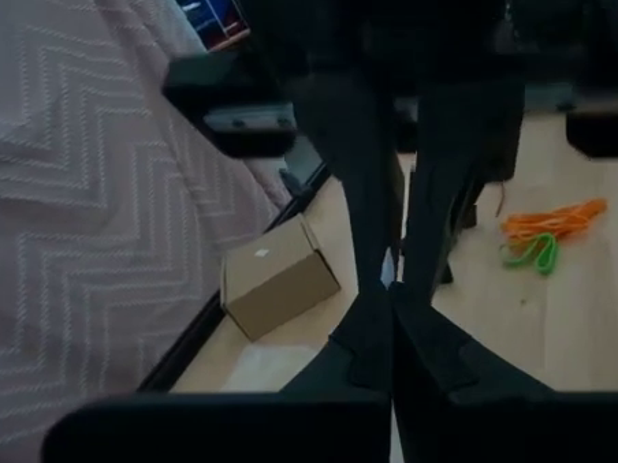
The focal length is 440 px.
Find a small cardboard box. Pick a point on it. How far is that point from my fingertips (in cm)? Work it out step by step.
Where the fingertips would meet: at (394, 302), depth ≈ 11.0 cm
Small cardboard box: at (278, 277), depth ≈ 41.3 cm
Forward = object depth - fingertip depth = 41.3 - 11.0 = 30.3 cm
Right of the fingertips ≈ -8.0 cm
Down from the fingertips ≈ 3.0 cm
Distance = √(forward² + right² + down²) = √(30.3² + (-8.0)² + 3.0²) = 31.5 cm
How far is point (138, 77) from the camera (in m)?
1.167
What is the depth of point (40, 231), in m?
0.913
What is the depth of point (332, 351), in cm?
7.0
